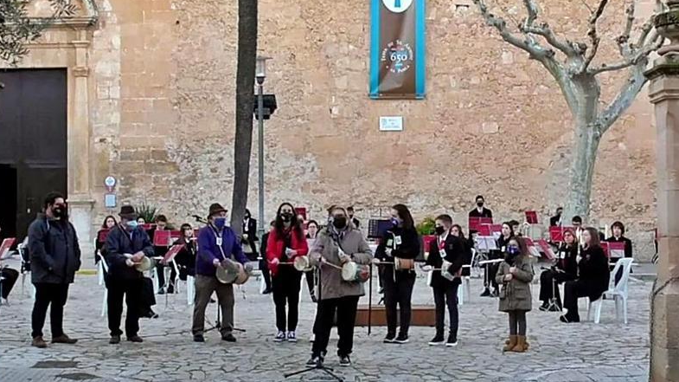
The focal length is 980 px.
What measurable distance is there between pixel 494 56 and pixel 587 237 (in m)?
12.8

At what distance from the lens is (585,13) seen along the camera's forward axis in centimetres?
2579

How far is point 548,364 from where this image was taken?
34.0 feet

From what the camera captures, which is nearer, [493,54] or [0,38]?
[0,38]

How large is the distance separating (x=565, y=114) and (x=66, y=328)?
1636 cm

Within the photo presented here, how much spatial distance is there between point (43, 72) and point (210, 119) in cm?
472

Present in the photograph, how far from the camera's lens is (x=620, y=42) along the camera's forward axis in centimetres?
1934

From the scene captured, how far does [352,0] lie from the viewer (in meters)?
26.0

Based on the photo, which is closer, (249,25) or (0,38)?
(0,38)

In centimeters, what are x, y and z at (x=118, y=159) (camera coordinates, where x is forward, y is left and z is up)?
(2640, 597, 84)

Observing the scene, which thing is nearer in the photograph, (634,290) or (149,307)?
(149,307)

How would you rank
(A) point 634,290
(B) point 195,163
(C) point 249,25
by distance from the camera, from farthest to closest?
(B) point 195,163
(A) point 634,290
(C) point 249,25

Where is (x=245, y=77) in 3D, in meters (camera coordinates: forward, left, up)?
(14.98, 1.45, 1.74)

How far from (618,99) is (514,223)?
5.44 m

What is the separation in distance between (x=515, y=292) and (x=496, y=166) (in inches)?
595

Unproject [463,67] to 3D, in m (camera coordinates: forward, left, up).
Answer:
(25.82, -3.28, 3.26)

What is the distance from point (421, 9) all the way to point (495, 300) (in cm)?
1116

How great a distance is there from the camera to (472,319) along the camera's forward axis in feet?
46.6

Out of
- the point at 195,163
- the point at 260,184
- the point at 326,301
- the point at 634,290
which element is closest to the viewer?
the point at 326,301

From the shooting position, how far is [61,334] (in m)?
11.7

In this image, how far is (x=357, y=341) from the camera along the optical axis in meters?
12.1

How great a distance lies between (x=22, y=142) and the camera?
86.8 feet

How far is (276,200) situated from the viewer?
85.8 ft
